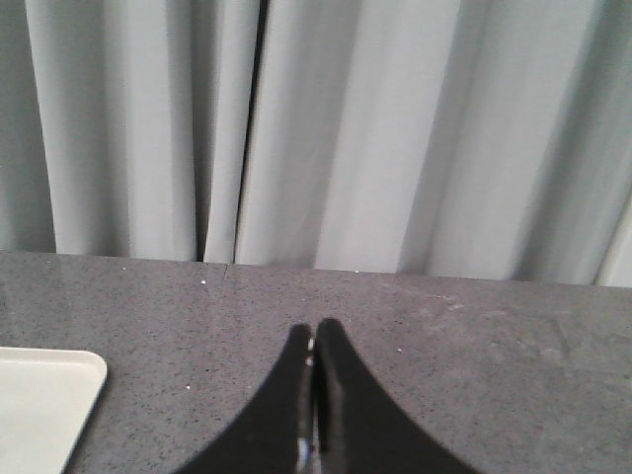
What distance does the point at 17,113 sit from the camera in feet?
2.03

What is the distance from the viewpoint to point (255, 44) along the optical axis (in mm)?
574

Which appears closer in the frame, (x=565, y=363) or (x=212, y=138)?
(x=565, y=363)

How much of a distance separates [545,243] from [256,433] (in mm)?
748

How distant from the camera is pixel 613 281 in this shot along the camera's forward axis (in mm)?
726

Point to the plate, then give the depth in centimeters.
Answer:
(44,400), 44.1 centimeters

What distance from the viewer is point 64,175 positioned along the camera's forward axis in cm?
62.3

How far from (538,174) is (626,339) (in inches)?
9.12

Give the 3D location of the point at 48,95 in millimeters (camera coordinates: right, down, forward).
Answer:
(-308, -152, 573)

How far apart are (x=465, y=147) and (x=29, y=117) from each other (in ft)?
1.86

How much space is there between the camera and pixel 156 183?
63.2 cm

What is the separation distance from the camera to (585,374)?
54.4 cm

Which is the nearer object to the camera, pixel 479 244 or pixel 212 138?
pixel 212 138

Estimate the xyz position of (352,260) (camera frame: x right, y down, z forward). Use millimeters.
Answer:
(58, 51, 721)

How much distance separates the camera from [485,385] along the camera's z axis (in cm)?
51.7

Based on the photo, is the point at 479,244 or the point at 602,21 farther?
the point at 479,244

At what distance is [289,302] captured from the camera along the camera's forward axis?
2.015 ft

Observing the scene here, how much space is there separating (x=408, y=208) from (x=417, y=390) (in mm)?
248
